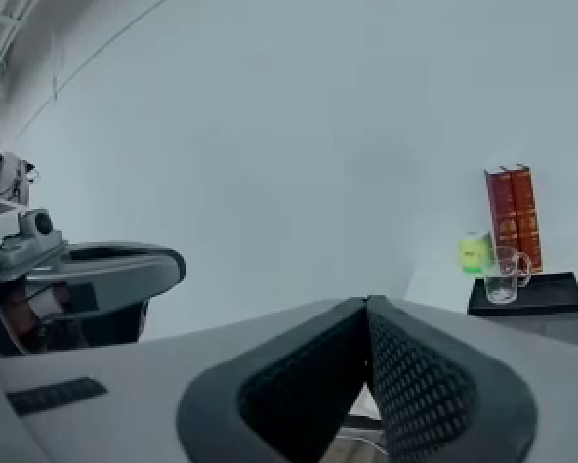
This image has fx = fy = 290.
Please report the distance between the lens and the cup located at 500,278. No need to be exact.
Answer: 21 inches
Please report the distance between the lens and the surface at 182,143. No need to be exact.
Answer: 53 inches
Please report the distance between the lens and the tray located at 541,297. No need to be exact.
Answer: 18 inches
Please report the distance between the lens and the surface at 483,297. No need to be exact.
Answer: 21 inches
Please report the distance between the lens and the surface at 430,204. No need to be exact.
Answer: 33 inches
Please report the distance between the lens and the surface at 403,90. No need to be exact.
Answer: 31 inches
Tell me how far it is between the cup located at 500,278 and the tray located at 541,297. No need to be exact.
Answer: 4 inches
